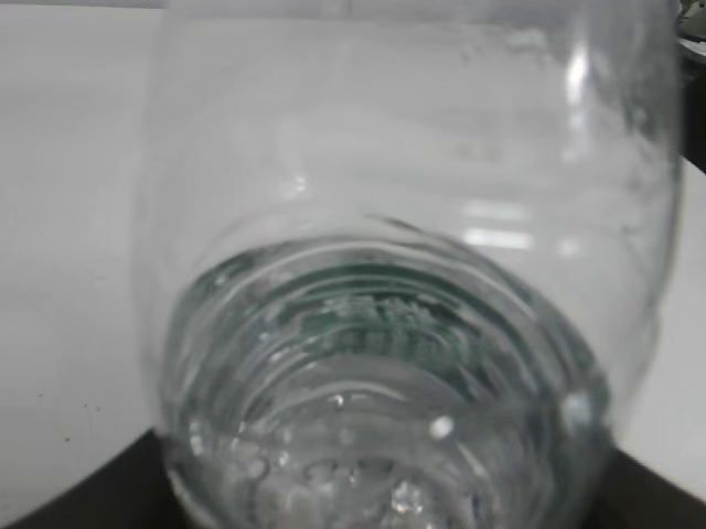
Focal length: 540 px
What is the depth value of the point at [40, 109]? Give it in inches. About 13.7 in.
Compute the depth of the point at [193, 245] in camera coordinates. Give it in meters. About 0.251 m.
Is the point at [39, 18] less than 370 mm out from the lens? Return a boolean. False
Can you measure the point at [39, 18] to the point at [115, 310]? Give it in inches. About 16.7 in.
